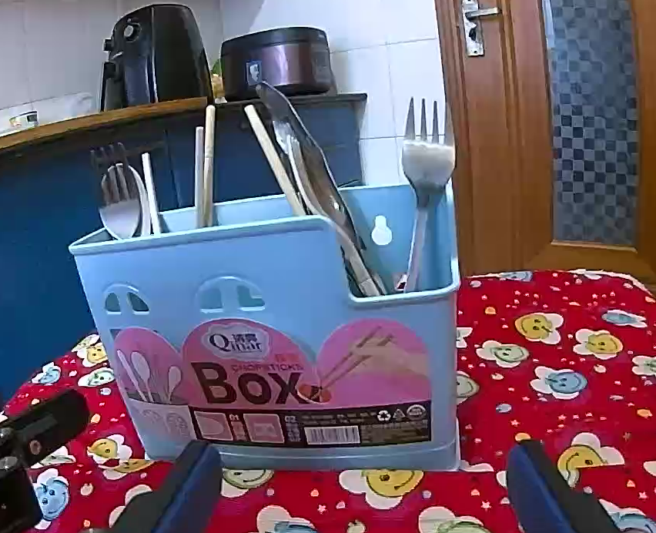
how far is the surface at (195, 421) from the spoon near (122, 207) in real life Straight line: 12.9 cm.
